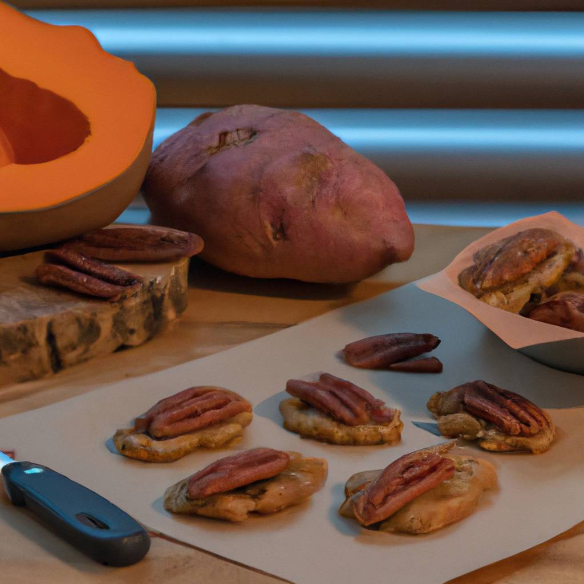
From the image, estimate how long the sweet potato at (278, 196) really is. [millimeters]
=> 99 mm
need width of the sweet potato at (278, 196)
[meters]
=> 0.061 m
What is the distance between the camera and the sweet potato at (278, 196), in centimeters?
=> 46.1 cm
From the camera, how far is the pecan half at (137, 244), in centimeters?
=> 44.8 cm
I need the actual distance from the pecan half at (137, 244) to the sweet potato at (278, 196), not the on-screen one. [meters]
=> 0.054 m
